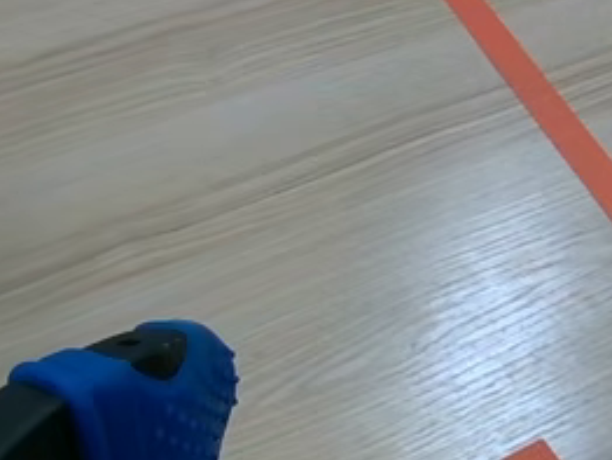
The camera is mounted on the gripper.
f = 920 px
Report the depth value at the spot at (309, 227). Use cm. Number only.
41.7

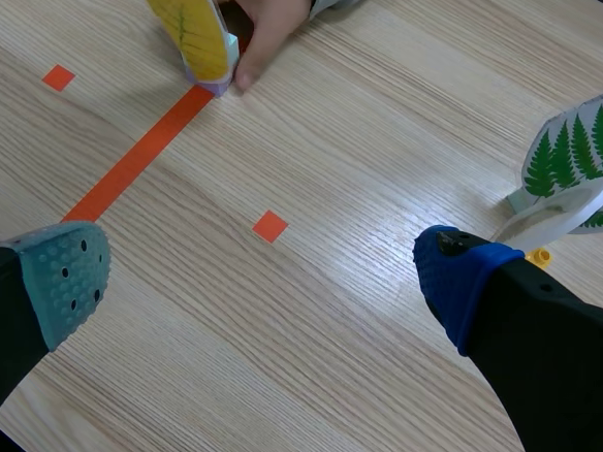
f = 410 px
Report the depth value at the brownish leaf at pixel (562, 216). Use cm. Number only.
21.7

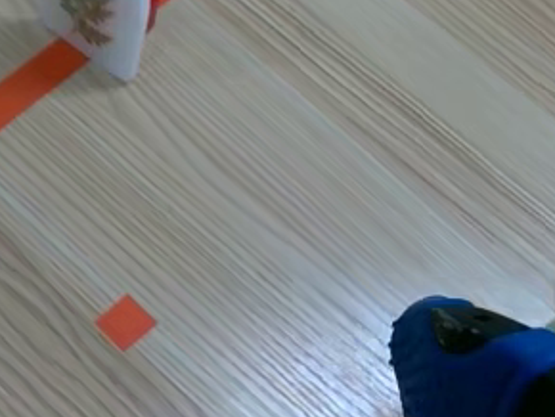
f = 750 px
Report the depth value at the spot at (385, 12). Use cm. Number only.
43.1

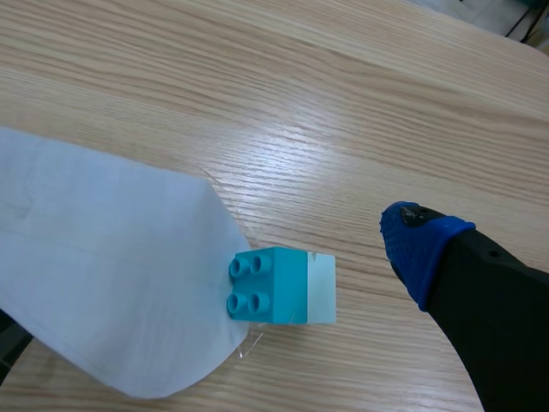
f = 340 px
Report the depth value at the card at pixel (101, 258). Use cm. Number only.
15.5

